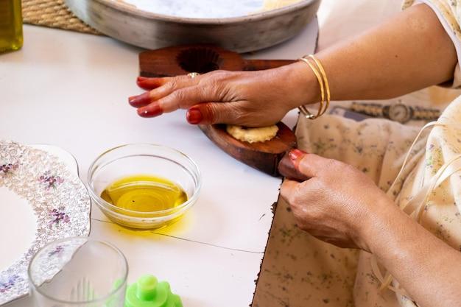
Operator: What distance separates the spot at pixel (130, 245) from the camera in centimetres? Roughly is fine.
Robot: 75 centimeters
Operator: How far is the gold bangle at (322, 85) from me, looking through this camera in centimetres? Roughly is fine.
Robot: 90 centimeters
Operator: What's the 3D distance the glass bowl at (143, 166) to the spot at pixel (130, 245) in centimetres? Roughly is fine.
Robot: 10 centimeters
Operator: How far does the glass bowl at (143, 166) lie from the point of view of this shot in centimetres? Roughly is fine.
Robot: 82 centimeters
Operator: Which one is more distant from the lens: the spot at pixel (78, 30) or the spot at pixel (160, 227)?
Robot: the spot at pixel (78, 30)
Operator: Along the viewing direction, how far away is the ball of dough at (252, 133) in centimetres? Roughly is fine.
Robot: 85 centimeters
